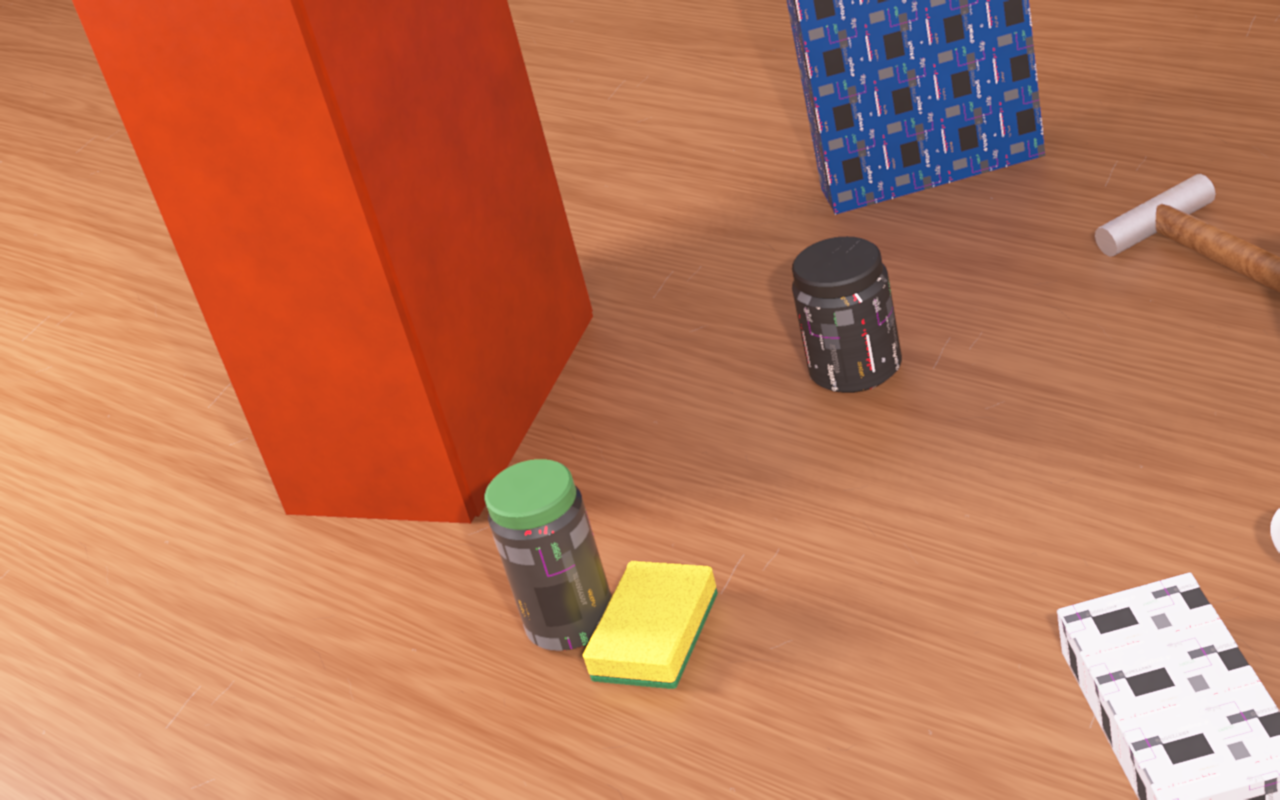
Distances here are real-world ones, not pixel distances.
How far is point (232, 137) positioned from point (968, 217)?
69.1 cm

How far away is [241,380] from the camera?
4.915 feet

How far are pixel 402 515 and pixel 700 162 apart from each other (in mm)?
558

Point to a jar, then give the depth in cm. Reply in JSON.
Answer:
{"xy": [548, 553], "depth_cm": 131.3}

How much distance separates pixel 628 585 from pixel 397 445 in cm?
23.3

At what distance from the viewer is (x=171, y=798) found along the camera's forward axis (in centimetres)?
133.7

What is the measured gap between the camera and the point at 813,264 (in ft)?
4.962

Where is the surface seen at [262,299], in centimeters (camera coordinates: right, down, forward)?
(-28.2, -7.5, 143.7)

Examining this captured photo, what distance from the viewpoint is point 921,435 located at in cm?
148.4

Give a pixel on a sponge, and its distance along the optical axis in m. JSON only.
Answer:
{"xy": [651, 625], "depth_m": 1.335}

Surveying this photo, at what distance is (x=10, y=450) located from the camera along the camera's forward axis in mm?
1754

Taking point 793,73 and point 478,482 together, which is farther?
point 793,73

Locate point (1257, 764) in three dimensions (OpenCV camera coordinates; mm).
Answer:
(355, 210, 1106)

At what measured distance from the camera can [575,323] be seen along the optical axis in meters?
1.688

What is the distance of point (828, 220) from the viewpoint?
5.808ft

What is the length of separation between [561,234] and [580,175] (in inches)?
11.78

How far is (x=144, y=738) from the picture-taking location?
1.394 meters

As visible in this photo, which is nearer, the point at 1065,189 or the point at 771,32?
the point at 1065,189

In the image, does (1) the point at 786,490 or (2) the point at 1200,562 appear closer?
(2) the point at 1200,562
